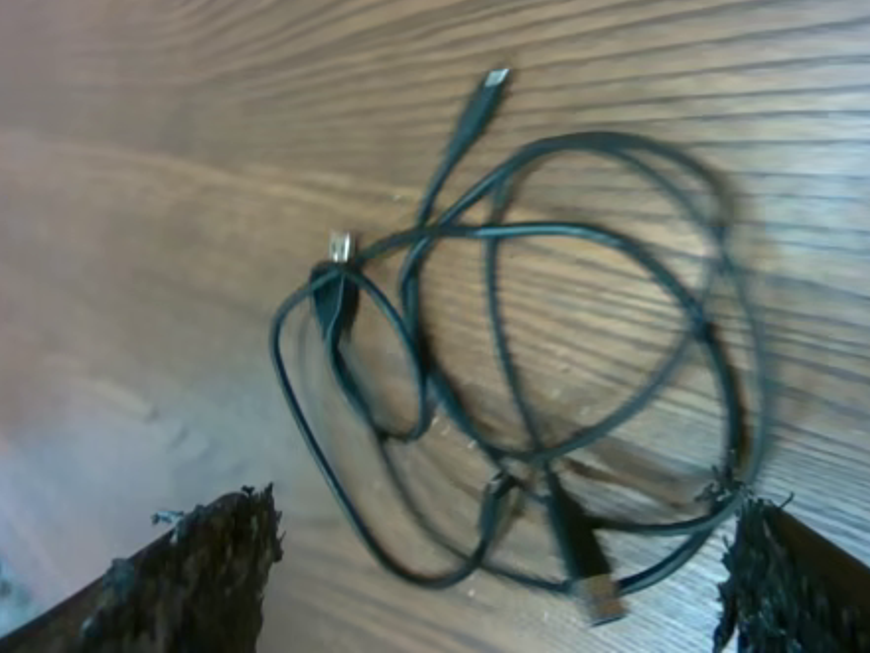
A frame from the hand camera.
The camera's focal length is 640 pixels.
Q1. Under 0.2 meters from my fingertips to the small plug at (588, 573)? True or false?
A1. true

